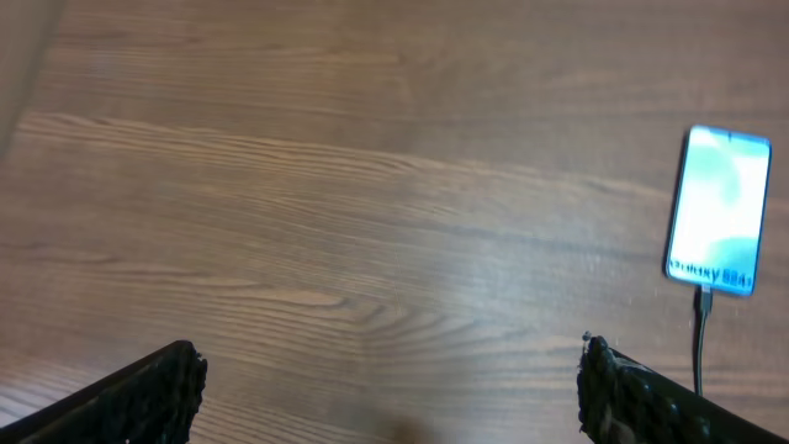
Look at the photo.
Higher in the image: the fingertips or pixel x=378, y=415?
The fingertips.
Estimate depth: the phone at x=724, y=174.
393 millimetres.
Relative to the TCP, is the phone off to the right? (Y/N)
Y.
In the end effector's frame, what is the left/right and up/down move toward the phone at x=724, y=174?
Right 326 millimetres and down 58 millimetres.
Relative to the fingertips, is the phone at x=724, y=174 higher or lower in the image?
Higher.
